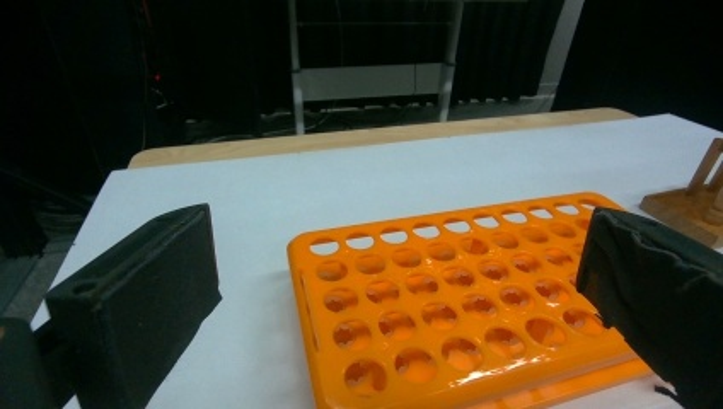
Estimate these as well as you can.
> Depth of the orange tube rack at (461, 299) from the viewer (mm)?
I'd estimate 195 millimeters.
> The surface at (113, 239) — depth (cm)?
Its depth is about 30.1 centimeters.
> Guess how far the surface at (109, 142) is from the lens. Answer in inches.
The camera is 49.6 inches from the surface at (109, 142).
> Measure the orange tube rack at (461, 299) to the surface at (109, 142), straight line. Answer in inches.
approx 56.3 inches
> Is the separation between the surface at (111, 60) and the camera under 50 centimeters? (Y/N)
N.
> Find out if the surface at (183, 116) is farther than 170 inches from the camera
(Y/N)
N.
